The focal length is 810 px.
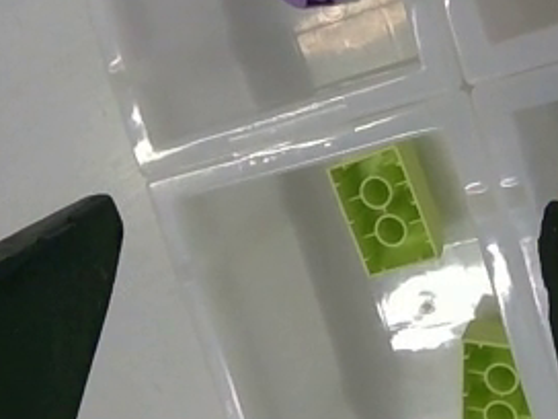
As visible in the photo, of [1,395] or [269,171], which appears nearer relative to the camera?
[1,395]

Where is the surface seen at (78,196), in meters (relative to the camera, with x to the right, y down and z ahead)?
(-0.095, -0.007, 0.399)

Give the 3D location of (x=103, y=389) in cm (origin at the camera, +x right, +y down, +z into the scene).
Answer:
(-8.7, 8.9, 42.5)

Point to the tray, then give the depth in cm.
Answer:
(442,50), 23.3 cm

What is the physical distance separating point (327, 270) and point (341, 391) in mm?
54

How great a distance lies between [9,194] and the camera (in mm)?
417

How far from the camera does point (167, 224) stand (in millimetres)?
289

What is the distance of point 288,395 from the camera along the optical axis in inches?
12.61

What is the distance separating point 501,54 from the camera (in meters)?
0.23

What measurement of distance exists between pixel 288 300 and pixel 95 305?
0.655ft

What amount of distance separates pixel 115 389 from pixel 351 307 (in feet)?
0.45

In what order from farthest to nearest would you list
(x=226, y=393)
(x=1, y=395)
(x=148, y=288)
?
(x=148, y=288)
(x=226, y=393)
(x=1, y=395)

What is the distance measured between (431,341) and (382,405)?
0.04 meters

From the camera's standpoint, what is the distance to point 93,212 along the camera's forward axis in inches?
5.63

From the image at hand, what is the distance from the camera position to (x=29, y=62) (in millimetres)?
391

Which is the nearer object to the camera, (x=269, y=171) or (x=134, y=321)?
(x=269, y=171)

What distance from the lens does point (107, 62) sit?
0.28 metres

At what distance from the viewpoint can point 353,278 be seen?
35.1 centimetres
